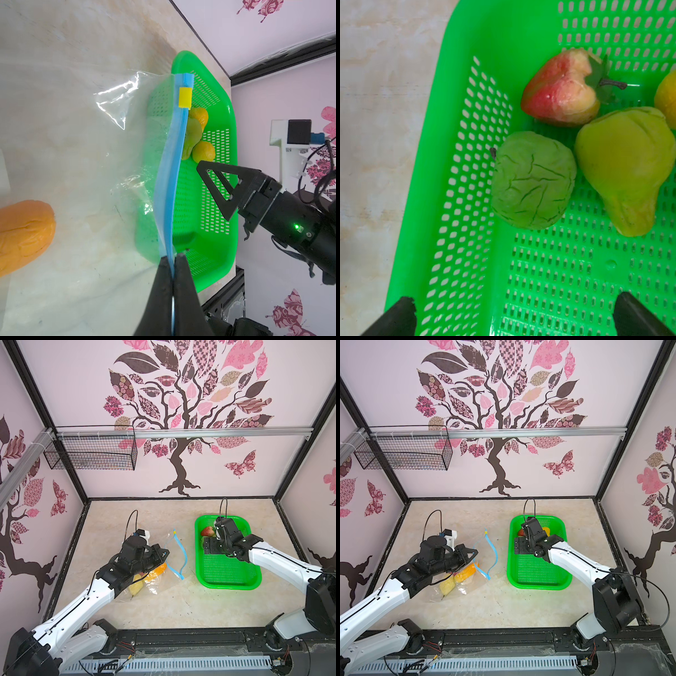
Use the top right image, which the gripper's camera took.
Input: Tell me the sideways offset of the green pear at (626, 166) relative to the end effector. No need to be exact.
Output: Right by 71 millimeters
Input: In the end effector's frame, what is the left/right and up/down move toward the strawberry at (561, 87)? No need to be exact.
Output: Right by 37 millimeters / up by 66 millimeters
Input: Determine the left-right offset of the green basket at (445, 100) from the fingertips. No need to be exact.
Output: Left by 40 millimeters
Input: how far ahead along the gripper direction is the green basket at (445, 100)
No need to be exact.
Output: About 83 millimeters
